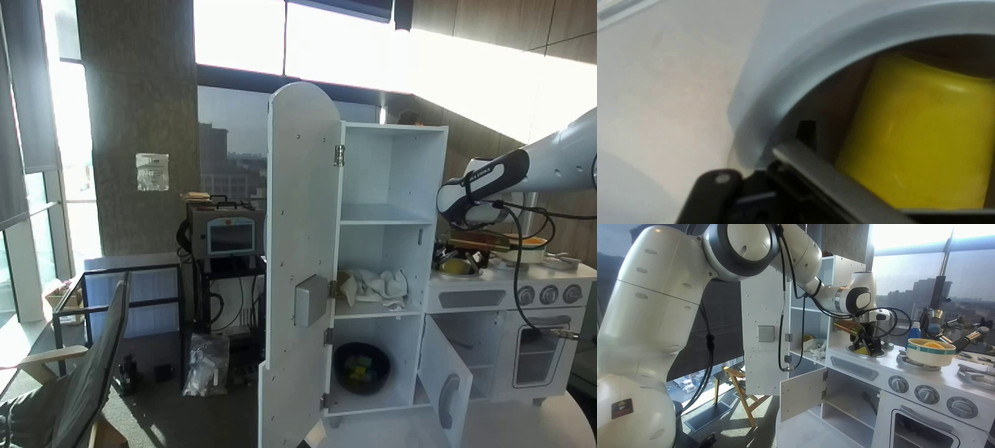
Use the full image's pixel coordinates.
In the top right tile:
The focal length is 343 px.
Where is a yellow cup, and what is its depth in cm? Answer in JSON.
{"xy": [926, 127], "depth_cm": 12.7}
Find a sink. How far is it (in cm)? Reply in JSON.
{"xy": [963, 15], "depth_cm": 9.9}
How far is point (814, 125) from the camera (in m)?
0.147
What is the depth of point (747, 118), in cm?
11.6
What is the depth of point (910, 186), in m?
0.134
